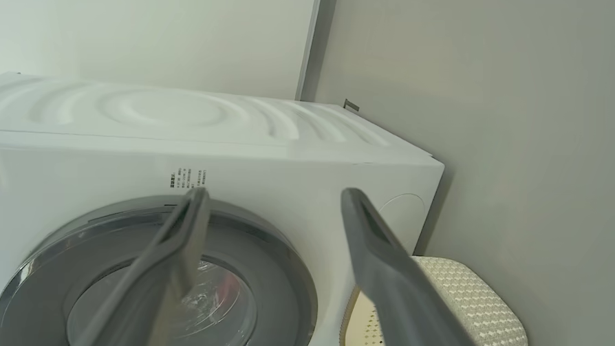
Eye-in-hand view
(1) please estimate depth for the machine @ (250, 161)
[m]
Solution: It's 0.430m away.
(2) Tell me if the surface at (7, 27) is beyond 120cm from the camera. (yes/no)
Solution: No
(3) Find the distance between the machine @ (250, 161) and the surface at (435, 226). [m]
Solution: Roughly 0.362m in a straight line.
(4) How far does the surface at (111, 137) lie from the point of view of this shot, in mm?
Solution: 389mm or so.
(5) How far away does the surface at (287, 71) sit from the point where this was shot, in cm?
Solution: Maybe 101.3cm.
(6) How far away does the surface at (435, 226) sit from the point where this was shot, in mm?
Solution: It's 616mm away.
